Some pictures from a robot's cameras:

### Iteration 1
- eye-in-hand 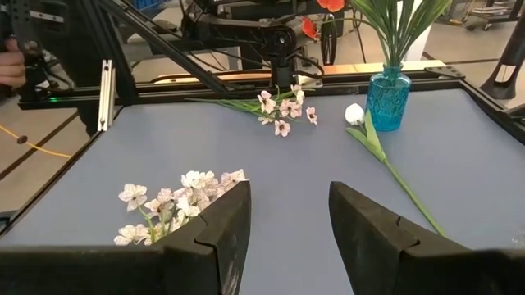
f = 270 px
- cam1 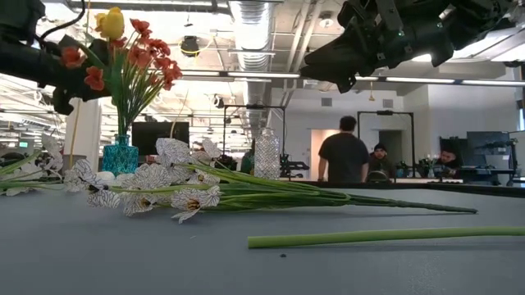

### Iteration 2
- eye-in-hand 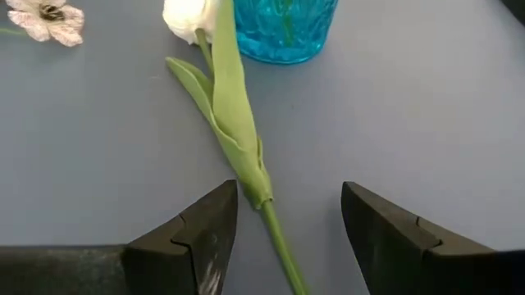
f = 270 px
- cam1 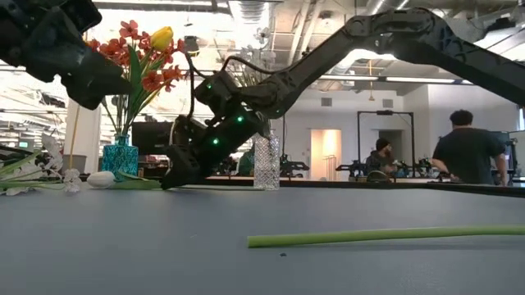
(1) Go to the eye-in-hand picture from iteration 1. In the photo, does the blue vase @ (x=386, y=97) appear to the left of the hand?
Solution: no
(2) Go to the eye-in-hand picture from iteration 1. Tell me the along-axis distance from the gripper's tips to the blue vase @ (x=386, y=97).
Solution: 33.0cm more.
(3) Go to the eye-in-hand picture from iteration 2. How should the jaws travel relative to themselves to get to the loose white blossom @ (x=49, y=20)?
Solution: It's 12.5cm left, 7.1cm up and 5.7cm forward.
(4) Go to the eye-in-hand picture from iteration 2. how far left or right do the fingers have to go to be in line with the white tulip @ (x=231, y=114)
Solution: It's 2.5cm left.
